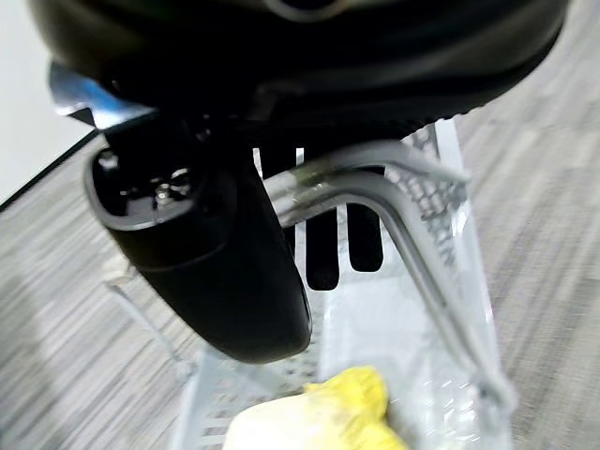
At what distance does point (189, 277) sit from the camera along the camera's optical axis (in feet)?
0.197

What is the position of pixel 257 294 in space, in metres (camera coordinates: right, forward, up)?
(-0.010, 0.067, -0.015)

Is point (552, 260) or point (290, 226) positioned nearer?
point (290, 226)

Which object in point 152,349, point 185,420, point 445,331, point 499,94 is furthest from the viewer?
point 152,349

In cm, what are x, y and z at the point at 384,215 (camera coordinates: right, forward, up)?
(2.8, 9.2, 0.6)

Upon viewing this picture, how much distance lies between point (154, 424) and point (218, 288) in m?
0.865

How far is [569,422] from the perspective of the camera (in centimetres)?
42.7

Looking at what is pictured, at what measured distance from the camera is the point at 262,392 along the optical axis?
28.4 centimetres

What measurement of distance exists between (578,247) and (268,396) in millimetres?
671

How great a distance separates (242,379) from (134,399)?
2.285 feet

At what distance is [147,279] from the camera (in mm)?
62

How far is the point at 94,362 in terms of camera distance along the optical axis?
0.909 m

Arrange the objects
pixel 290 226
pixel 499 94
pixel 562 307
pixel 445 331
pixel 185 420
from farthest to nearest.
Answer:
pixel 562 307 → pixel 185 420 → pixel 445 331 → pixel 290 226 → pixel 499 94

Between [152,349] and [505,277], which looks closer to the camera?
[505,277]

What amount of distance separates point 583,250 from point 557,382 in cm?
27.1

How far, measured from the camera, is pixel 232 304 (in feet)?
0.217

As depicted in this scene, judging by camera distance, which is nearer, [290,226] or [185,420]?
[290,226]

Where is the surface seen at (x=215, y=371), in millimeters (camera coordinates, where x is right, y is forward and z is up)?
(-82, 275, -134)

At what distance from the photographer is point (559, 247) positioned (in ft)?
1.906

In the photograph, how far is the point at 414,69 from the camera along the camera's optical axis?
0.051m

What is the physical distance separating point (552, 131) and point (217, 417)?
1.014 metres

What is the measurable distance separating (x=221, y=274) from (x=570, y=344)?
2.197ft

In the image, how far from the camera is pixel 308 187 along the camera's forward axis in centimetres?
9.1
